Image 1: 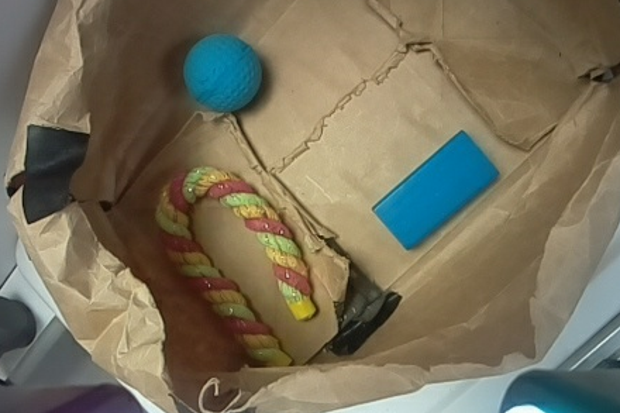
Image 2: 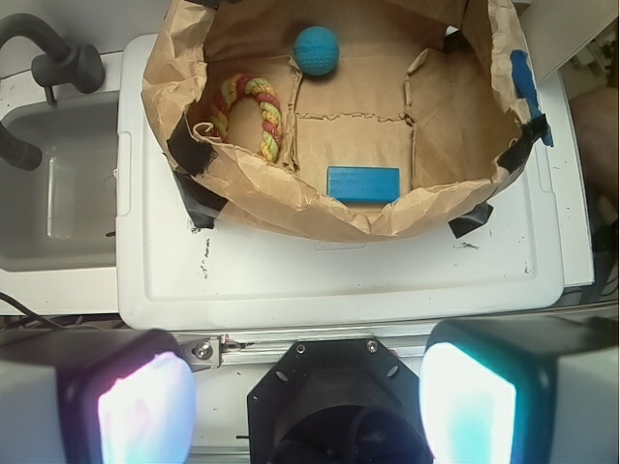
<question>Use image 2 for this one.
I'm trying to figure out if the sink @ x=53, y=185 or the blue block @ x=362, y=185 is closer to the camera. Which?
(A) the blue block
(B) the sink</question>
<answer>(A)</answer>
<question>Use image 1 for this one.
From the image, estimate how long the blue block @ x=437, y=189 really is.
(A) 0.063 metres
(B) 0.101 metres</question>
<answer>(A)</answer>
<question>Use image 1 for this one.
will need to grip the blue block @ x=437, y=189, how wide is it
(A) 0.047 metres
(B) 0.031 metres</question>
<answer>(B)</answer>
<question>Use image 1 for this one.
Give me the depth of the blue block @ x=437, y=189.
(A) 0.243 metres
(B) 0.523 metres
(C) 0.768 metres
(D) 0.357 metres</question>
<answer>(A)</answer>
